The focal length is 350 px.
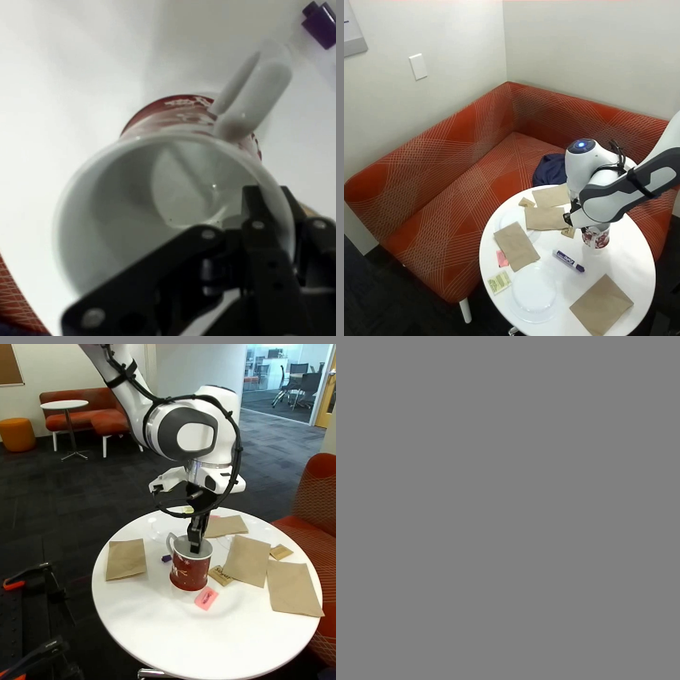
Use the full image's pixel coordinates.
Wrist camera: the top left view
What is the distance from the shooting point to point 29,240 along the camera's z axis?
0.319m

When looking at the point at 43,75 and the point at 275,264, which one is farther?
the point at 43,75

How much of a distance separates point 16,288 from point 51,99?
1.787 ft

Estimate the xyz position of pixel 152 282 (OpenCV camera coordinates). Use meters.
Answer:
(-0.004, 0.031, 0.097)

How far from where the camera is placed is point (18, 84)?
10.98 inches

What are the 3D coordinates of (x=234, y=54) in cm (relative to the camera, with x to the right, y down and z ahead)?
(4.5, -7.8, 23.8)

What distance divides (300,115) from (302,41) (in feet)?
0.161

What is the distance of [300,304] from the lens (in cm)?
7.7

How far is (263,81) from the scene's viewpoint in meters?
0.119

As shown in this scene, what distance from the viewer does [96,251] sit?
0.167 metres

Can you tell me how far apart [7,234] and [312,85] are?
0.276 meters

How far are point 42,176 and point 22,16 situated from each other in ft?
0.393

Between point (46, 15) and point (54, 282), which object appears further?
point (54, 282)

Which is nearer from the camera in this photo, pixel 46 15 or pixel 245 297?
pixel 245 297

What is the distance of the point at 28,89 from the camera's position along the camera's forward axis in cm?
27.8

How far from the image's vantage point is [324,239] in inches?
4.47

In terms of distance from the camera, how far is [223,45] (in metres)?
0.238
